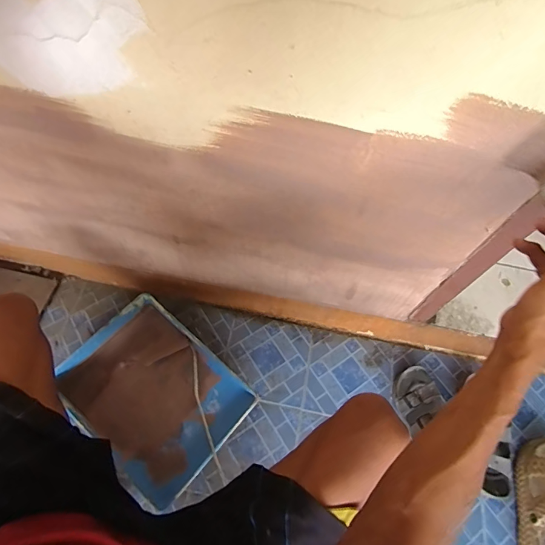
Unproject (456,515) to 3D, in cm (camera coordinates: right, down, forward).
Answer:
(15.7, 20.7, 30.5)

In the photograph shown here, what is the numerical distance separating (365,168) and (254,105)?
155mm

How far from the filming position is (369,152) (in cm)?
42.7

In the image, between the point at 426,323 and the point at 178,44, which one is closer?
the point at 178,44

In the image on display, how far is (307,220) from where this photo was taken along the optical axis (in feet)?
1.831

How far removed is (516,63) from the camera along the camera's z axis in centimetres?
31.6

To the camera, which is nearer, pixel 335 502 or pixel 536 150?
pixel 536 150

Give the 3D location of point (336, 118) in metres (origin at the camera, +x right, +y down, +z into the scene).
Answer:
(0.071, -0.170, 0.397)

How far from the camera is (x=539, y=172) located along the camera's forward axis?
38.6cm

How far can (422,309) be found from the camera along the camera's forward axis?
2.441 feet

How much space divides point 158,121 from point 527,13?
1.263ft

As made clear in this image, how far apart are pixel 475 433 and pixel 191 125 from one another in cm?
44.7

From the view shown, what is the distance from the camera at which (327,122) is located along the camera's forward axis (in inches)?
15.87

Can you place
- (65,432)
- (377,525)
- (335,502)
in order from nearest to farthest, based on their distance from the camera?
(377,525) → (335,502) → (65,432)

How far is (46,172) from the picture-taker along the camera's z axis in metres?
0.587

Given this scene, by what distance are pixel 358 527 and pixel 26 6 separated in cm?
60.6

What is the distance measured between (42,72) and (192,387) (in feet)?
2.046

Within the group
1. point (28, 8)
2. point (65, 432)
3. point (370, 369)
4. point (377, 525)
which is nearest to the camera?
point (377, 525)

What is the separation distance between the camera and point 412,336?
2.868 ft

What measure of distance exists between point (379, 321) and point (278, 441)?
349 mm

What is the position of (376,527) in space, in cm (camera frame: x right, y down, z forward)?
(9.4, 22.9, 32.2)

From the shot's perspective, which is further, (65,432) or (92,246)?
(92,246)

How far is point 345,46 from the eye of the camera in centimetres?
33.4
